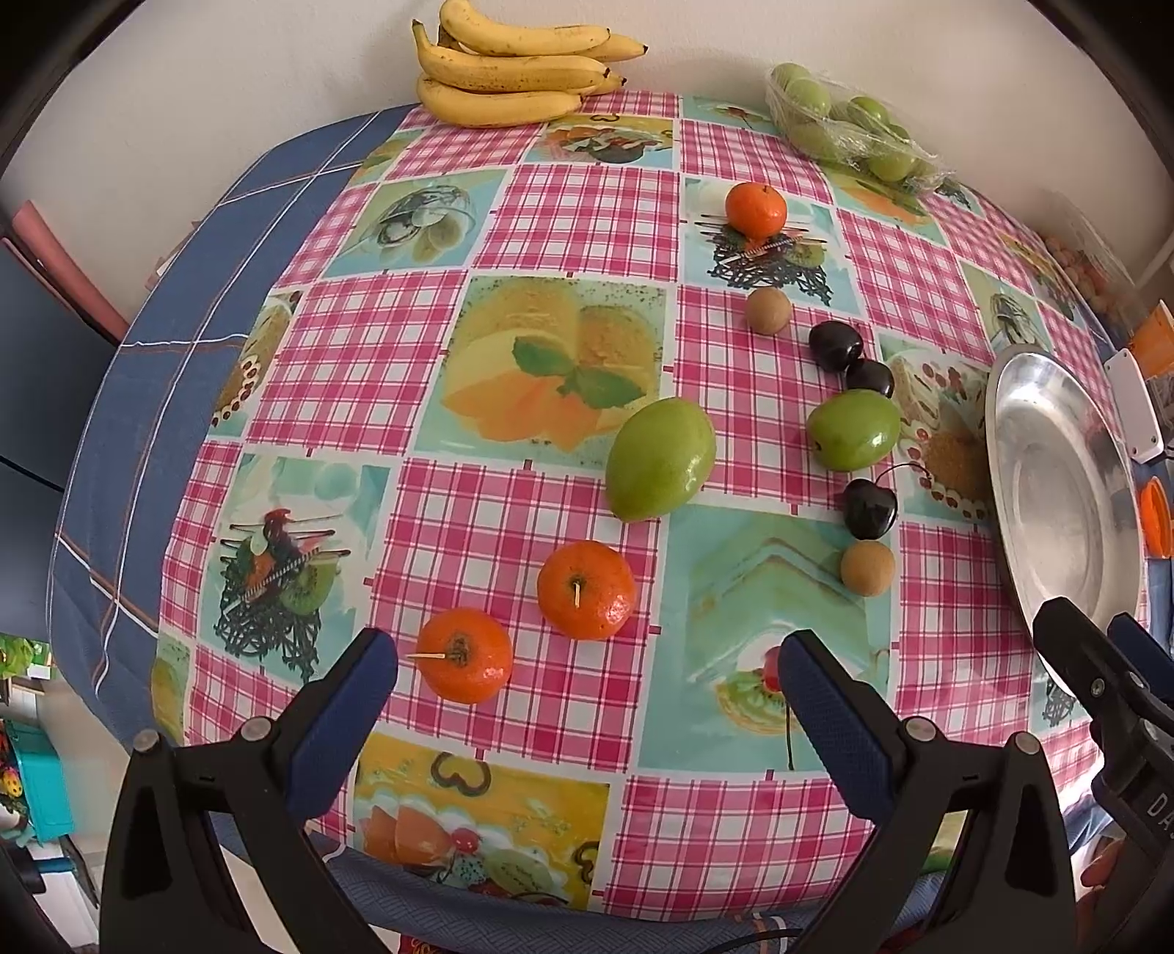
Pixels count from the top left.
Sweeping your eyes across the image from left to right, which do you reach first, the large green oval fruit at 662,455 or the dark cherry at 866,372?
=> the large green oval fruit
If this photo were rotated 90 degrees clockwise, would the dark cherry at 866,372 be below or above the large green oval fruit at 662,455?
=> below
